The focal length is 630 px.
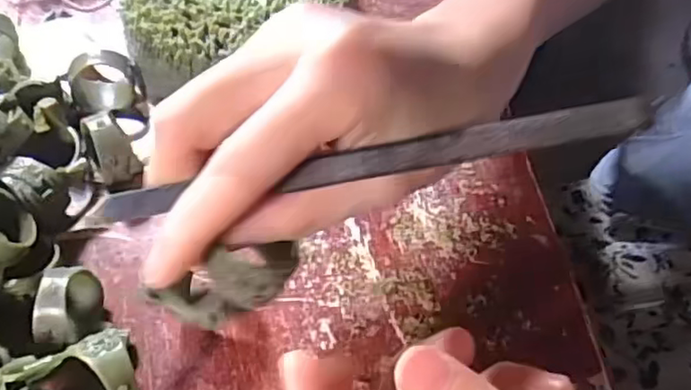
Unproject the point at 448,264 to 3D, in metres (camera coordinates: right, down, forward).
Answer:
(0.041, 0.028, 0.249)

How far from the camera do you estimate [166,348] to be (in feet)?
0.75

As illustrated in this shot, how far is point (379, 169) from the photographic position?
0.18 m

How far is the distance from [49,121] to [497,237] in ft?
0.61

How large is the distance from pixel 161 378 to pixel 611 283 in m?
0.27

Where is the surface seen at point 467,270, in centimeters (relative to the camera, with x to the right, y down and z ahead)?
(4.8, 2.9, 24.8)

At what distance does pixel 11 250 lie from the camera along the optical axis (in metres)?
0.21

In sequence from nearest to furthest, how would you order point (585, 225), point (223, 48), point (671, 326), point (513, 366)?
point (513, 366), point (223, 48), point (671, 326), point (585, 225)

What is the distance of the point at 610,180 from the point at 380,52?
25.1cm

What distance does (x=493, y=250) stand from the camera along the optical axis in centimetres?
25.3

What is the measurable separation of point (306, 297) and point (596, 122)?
12.2 centimetres

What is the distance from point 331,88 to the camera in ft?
0.52

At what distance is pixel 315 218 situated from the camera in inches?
7.30

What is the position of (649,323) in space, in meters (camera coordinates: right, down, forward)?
(0.167, 0.071, 0.347)

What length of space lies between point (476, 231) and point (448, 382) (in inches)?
4.57

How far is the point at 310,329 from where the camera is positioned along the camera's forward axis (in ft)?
0.77

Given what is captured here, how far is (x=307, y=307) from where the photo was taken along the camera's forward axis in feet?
0.78

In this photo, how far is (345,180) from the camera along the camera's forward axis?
181 millimetres

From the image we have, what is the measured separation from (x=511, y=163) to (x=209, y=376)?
0.15 meters

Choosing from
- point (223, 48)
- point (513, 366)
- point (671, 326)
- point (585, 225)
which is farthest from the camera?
point (585, 225)

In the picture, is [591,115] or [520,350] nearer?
[591,115]

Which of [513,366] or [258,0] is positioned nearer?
[513,366]
